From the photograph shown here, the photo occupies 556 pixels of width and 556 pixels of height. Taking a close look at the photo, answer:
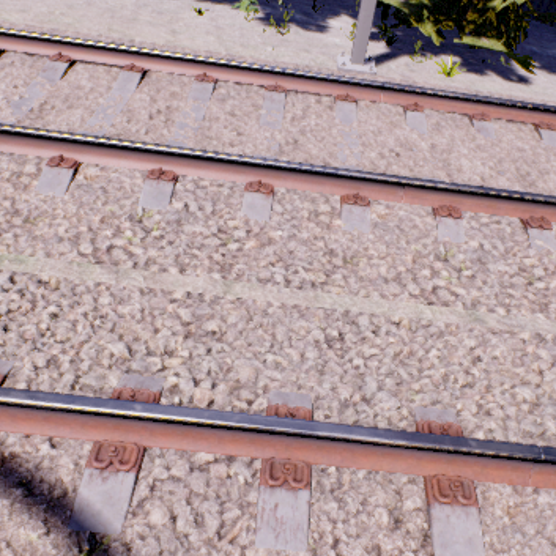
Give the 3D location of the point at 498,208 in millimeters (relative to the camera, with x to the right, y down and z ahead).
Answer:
(1865, -573, 4219)

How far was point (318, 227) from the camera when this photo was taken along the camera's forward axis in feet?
12.9

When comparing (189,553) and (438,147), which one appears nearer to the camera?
(189,553)

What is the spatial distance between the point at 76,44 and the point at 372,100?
129 inches

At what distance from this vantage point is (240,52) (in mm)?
7114

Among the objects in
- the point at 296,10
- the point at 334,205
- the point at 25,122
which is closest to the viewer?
the point at 334,205

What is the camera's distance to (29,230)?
145 inches

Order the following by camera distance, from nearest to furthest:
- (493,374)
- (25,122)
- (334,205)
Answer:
(493,374), (334,205), (25,122)

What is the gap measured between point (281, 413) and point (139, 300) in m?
1.29

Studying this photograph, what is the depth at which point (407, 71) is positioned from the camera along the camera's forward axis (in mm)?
7298

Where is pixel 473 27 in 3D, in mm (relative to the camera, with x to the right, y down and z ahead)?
(3102, -3927, 8106)

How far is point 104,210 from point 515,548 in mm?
3388

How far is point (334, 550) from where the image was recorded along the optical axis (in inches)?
82.4

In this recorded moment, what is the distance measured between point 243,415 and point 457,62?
7.43 metres

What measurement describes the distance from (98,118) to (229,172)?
62.4 inches

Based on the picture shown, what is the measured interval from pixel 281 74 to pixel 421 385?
4.14 m

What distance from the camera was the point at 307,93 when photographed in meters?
5.88

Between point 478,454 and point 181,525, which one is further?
point 478,454

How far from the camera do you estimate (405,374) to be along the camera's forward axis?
9.55 ft

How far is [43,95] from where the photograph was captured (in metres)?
5.13

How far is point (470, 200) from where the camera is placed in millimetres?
4209

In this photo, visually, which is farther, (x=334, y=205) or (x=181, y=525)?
(x=334, y=205)

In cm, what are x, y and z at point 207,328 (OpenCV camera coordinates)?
(-43, 32, 308)
